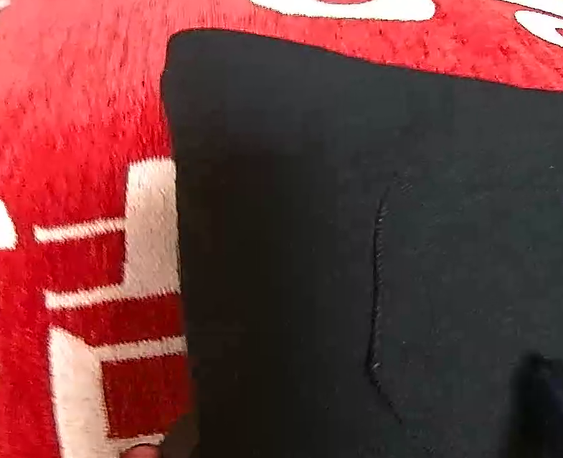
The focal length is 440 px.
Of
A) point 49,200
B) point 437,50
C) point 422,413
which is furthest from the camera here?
point 437,50

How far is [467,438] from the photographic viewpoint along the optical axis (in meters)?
0.095

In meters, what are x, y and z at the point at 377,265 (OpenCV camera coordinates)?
(0.025, 0.010, 0.114)

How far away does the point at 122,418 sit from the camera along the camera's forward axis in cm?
12.4

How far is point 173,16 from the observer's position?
0.232m

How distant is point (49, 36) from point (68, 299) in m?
0.173

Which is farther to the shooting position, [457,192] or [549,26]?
[549,26]

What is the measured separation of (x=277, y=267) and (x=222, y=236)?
1.7 cm

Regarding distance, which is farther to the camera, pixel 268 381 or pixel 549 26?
pixel 549 26

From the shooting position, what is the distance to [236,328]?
0.358ft

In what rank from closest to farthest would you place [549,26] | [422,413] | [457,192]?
[422,413], [457,192], [549,26]

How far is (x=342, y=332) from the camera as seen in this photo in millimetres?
107

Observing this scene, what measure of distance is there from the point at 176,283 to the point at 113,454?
60 mm

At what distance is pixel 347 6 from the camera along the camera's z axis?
0.246m

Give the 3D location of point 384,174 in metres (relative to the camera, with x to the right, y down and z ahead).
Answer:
(0.029, -0.016, 0.124)

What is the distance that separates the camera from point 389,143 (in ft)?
0.420

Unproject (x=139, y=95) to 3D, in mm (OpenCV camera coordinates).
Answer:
(-69, -61, 193)

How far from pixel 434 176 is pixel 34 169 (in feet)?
0.526

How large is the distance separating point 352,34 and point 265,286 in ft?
0.571

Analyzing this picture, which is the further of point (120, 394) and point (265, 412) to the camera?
point (120, 394)

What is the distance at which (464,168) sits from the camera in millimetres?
128

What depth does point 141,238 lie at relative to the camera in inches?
6.06

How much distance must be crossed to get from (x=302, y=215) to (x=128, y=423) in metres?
0.084
